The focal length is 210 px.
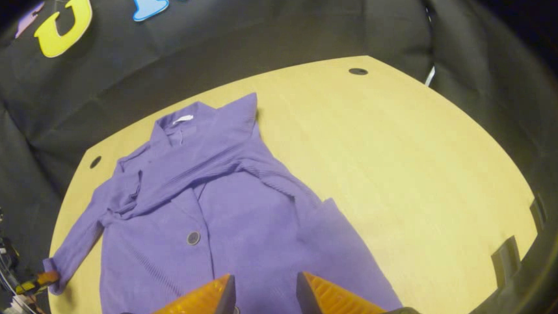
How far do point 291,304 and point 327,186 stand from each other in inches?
6.60

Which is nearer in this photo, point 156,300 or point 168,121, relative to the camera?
point 156,300

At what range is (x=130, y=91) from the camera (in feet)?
1.67

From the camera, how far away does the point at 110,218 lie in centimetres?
26.5

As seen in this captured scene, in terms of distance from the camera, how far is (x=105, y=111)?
51.7 centimetres

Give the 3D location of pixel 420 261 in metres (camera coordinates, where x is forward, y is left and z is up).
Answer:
(0.162, -0.159, -0.119)

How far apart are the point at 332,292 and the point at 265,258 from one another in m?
0.11

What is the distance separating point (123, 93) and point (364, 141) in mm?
683

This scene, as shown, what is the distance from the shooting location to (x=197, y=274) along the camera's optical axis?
0.616 feet

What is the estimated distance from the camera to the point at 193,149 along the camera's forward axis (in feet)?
1.13

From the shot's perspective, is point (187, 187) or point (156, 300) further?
point (187, 187)

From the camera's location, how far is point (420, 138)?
293 mm

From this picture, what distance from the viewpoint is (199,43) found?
1.574 feet

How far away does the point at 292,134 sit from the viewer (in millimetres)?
359

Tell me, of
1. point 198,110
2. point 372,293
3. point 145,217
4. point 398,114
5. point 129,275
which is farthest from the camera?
point 198,110

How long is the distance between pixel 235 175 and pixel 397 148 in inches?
9.88

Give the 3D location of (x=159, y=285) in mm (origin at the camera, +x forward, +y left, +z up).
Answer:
(175, 143, -172)

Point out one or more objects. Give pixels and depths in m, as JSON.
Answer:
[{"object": "wooden table", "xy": [415, 164], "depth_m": 0.258}, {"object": "purple buttoned cardigan", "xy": [227, 229], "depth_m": 0.230}]
